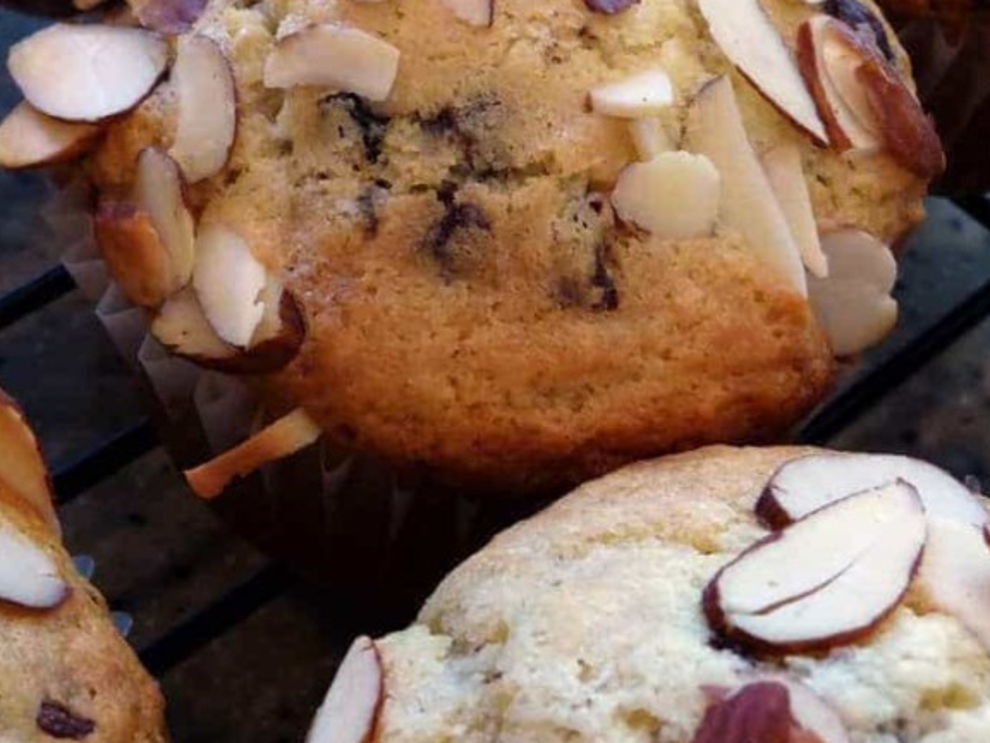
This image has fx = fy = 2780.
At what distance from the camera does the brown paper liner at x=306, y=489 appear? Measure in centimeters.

Roughly 22.5 centimeters

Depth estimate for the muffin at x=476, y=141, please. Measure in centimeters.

Roughly 21.5 centimeters

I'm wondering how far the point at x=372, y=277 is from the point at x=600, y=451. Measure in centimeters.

Roughly 2.2 centimeters

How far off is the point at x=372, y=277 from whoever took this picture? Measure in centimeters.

Roughly 21.4 centimeters

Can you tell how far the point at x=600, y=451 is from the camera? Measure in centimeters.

Roughly 21.6 centimeters

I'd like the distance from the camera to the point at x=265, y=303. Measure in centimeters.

Roughly 21.4 centimeters

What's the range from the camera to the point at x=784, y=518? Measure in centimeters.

Roughly 19.5 centimeters

